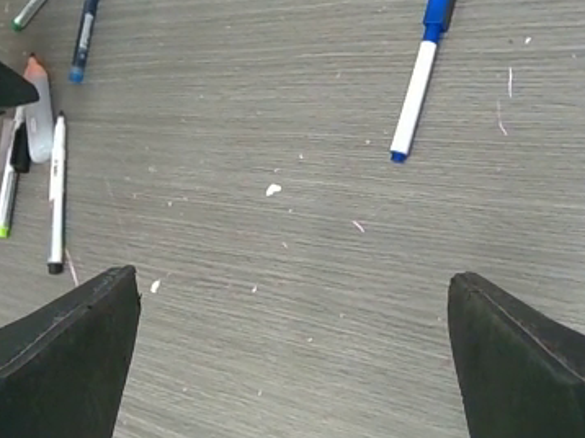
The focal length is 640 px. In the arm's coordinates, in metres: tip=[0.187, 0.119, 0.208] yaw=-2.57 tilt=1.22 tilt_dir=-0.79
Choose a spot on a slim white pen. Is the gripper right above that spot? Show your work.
Slim white pen: pixel (56, 192)
Where the gripper would land: (492, 345)
Offset right in the image ~ -0.319 m
Offset up in the image ~ 0.127 m
Image right, in the arm's axes = (cos(yaw), sin(yaw)) = (cos(-2.57), sin(-2.57)) = (-0.841, -0.541)
Image up, in the arm's axes = (-sin(yaw), cos(yaw)) = (0.541, -0.841)
Move = offset right * image right + offset up * image up = -0.319 * (-0.841, -0.541) + 0.127 * (0.541, -0.841) = (0.337, 0.066) m
Goal = tip + move = (0.187, 0.119) + (0.337, 0.066) = (0.524, 0.185) m
Length of the move = sqrt(0.337**2 + 0.066**2) = 0.343 m
Lined up (within 0.02 m)? 0.343 >= 0.02, so no
